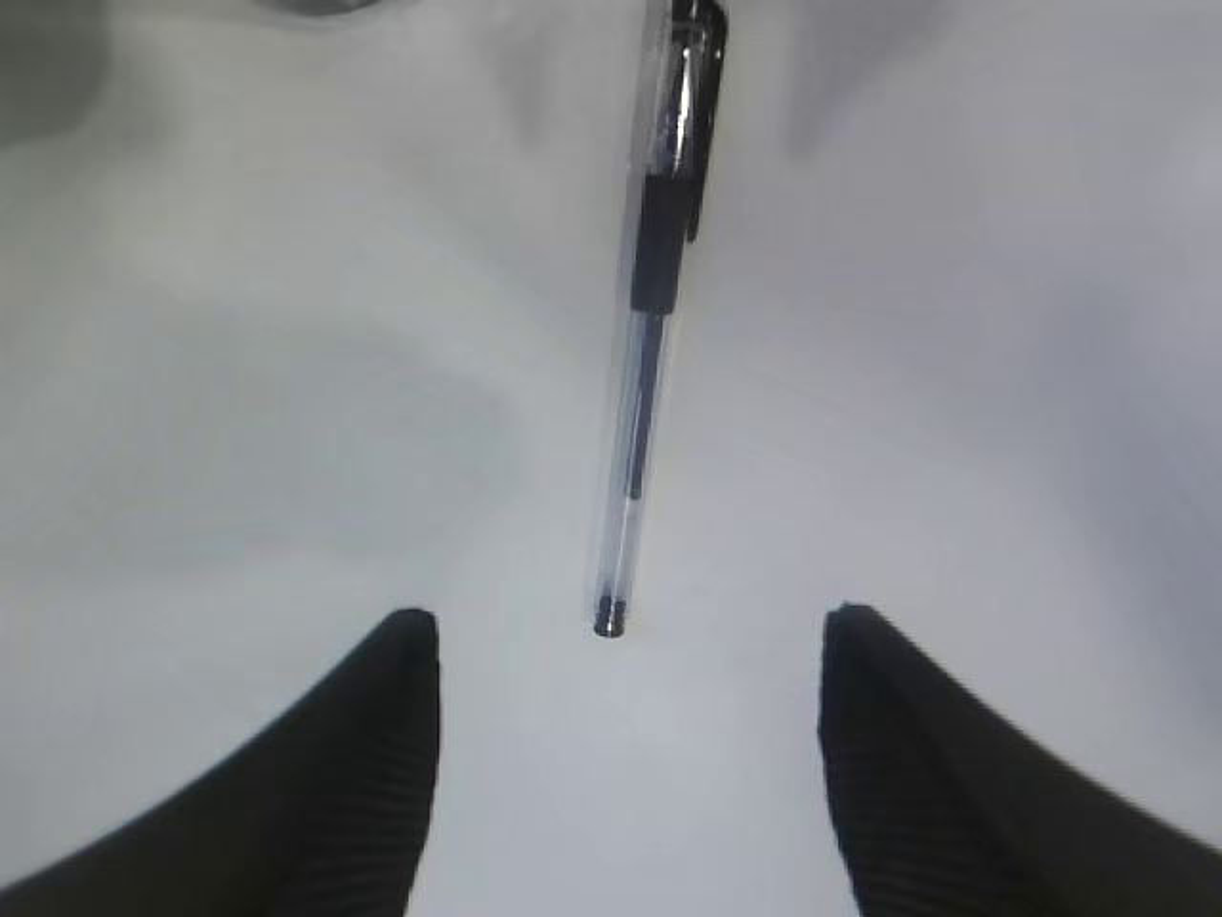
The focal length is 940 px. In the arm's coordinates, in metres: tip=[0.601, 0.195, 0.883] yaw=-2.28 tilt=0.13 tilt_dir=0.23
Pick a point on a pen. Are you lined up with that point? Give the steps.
Pen: at (659, 251)
Spot straight below the gripper: (671, 432)
Error right in the image ≈ -0.004 m
Error up in the image ≈ 0.043 m
Image right, in the arm's axes = (cos(yaw), sin(yaw)) = (cos(-2.28), sin(-2.28)) = (-0.651, -0.759)
Image up, in the arm's axes = (-sin(yaw), cos(yaw)) = (0.759, -0.651)
Move = error right × image right + error up × image up = -0.004 × (-0.651, -0.759) + 0.043 × (0.759, -0.651) = (0.035, -0.025) m
Target = tip + move = (0.601, 0.195) + (0.035, -0.025) = (0.636, 0.170) m
Length of the move = √(0.035² + (-0.025)²) = 0.043 m
Lined up (within 0.02 m)? 0.043 ≥ 0.02, so no
